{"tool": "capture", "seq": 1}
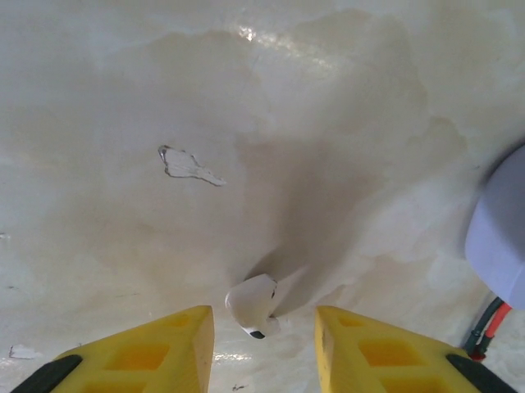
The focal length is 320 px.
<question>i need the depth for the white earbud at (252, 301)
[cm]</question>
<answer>9.7</answer>
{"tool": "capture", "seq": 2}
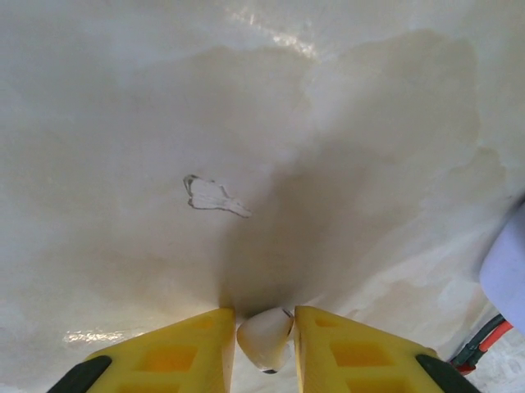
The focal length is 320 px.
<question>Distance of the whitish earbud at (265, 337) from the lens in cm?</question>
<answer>8.8</answer>
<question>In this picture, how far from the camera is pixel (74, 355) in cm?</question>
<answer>8.0</answer>
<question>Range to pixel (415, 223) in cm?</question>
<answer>8.7</answer>
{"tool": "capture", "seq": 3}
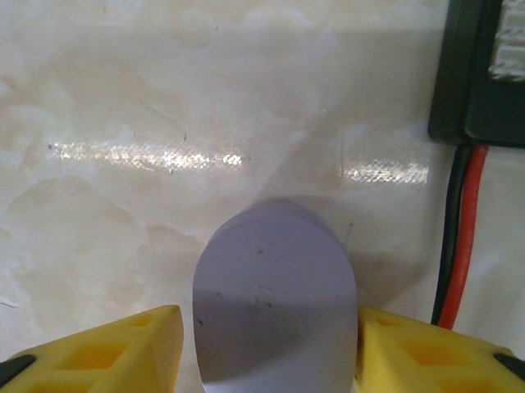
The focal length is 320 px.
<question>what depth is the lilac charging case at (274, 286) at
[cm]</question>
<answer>7.6</answer>
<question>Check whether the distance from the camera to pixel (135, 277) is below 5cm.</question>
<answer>No.</answer>
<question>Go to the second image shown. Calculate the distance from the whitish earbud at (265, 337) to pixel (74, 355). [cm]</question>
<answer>4.9</answer>
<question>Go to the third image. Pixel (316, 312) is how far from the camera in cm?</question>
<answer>7.6</answer>
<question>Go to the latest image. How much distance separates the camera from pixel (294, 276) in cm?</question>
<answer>7.5</answer>
